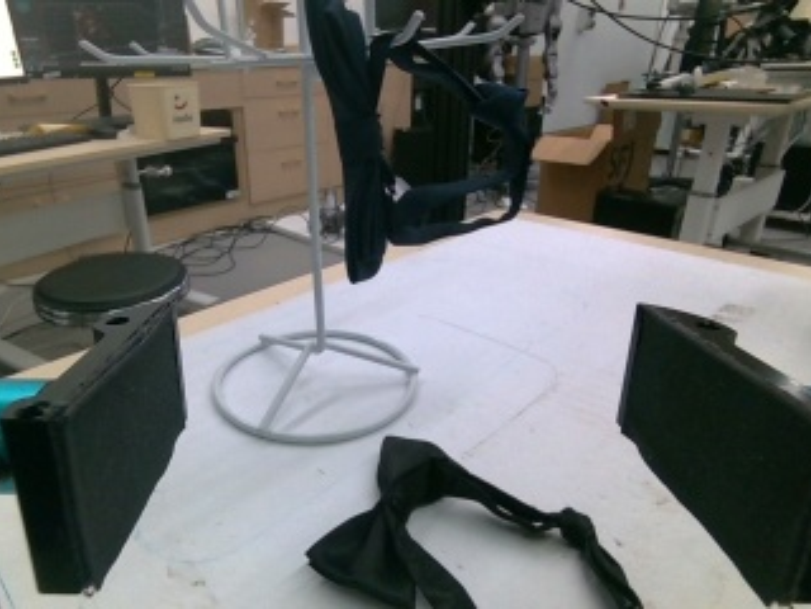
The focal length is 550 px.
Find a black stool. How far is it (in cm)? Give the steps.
Location: (107, 282)
Edges: (34, 305), (180, 265)
Size in the image = √((180 - 34)² + (305 - 265)²) = 151 px
Physical size ≈ 30.1 cm
Depth = focal length · physical size / size in the image = 550 · 30.1 / 151 = 109.6 cm
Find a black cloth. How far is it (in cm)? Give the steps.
Location: (386, 222)
Edges: (339, 140), (524, 110)
Size in the image = √((524 - 339)² + (140 - 110)²) = 187 px
Physical size ≈ 8.0 cm
Depth = focal length · physical size / size in the image = 550 · 8.0 / 187 = 23.5 cm
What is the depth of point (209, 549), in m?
0.25
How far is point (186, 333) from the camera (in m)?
0.48
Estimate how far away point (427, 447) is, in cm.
29.3
